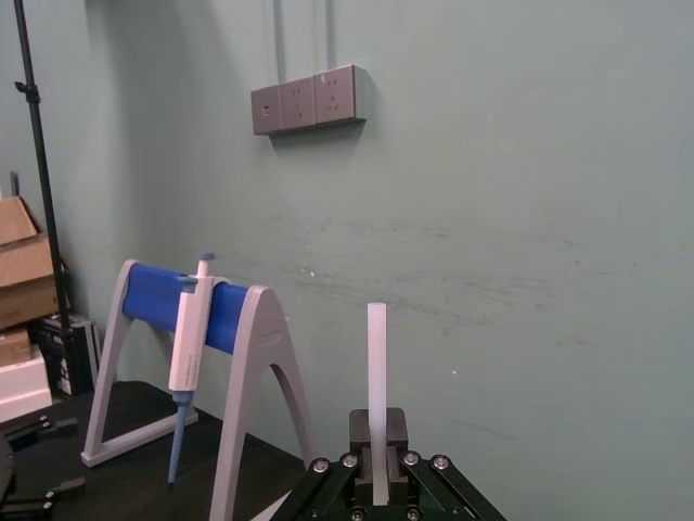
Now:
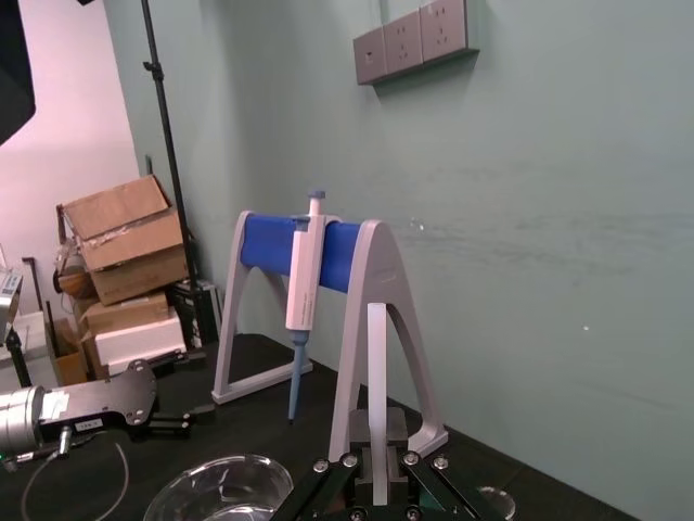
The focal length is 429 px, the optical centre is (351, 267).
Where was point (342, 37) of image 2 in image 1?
[239, 86]
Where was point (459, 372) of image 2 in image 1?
[345, 414]
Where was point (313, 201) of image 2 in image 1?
[202, 263]
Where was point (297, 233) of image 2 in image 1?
[184, 295]
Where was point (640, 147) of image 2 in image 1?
[493, 219]
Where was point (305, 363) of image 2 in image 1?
[189, 416]
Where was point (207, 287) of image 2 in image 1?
[82, 323]
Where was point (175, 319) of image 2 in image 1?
[38, 360]
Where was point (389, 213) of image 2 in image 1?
[281, 257]
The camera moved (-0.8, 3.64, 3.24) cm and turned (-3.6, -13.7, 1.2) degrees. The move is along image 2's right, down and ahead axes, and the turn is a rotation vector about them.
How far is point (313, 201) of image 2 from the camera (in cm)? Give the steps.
In image 1: (202, 263)
Lens distortion: small
With the camera's turn undone = (202, 263) rotated by (3.6, 13.7, -1.2) degrees = (310, 239)
Parallax in y = 239 - 201 = 38 px
Pixels from centre = 239 - 267 = -28 px
Depth = (focal length × move down - pixels from centre × move ahead) / parallax = (429 × 3.64 - (-28) × 3.24) / 38 = (1561.56 - (-90.72)) / 38 = 1652.28 / 38 = 43.5 cm
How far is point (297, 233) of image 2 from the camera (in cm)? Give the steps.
In image 1: (184, 295)
Lens distortion: small
With the camera's turn undone = (184, 295) rotated by (3.6, 13.7, -1.2) degrees = (295, 269)
Parallax in y = 269 - 233 = 36 px
Pixels from centre = 269 - 267 = 2 px
Depth = (focal length × move down - pixels from centre × move ahead) / parallax = (429 × 3.64 - 2 × 3.24) / 36 = (1561.56 - 6.48) / 36 = 1555.08 / 36 = 43.2 cm
